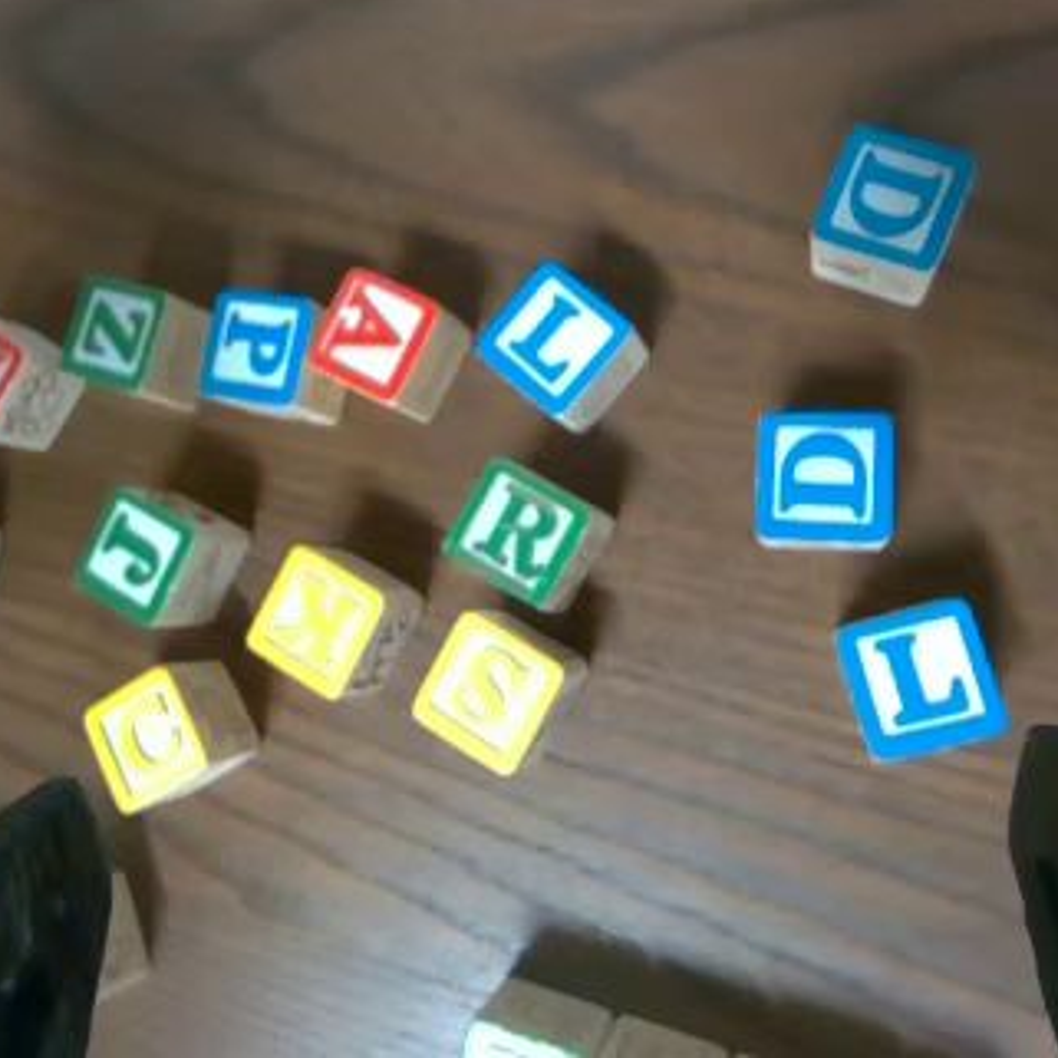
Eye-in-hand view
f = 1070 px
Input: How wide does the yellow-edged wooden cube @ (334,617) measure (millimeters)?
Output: It's about 37 millimeters across.
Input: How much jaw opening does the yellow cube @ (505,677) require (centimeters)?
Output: Looks like 3.1 centimeters.
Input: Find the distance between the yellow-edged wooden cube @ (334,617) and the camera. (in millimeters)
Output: Looks like 276 millimeters.
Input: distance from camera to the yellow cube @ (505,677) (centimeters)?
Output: That's 26.2 centimeters.
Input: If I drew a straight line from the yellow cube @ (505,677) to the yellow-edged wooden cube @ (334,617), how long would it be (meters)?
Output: Estimated: 0.048 meters.
